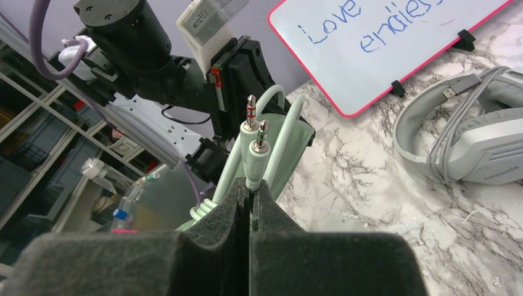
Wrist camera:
- When the small white headphones at 476,149 is dragged toward the photo's centre, which side of it trails, right or left?
- Right
- If I pad the canvas so the small white headphones at 476,149 ends up centred, which side needs the extra padding, right or left?
- Right
